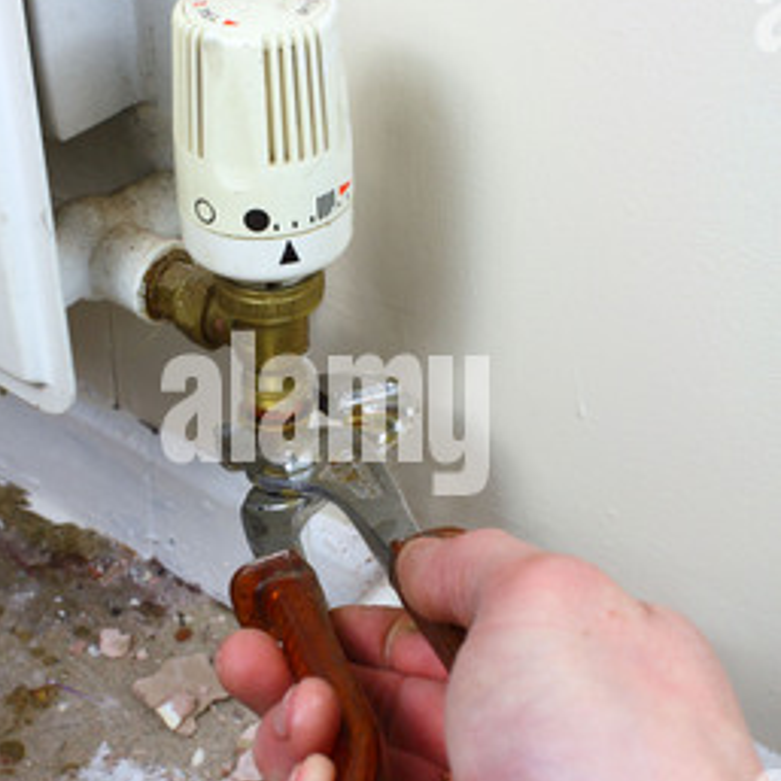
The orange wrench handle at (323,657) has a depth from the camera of 57.7 cm.
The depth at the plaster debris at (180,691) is 77.9 cm.
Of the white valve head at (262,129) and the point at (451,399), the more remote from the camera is the point at (451,399).
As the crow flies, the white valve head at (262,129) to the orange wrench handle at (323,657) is 14.2 cm.
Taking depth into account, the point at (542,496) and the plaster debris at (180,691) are 17.5 cm apart.
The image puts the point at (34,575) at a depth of 83.0 cm.
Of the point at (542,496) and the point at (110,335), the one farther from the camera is the point at (110,335).
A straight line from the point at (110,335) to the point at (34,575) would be 10.9 cm long.
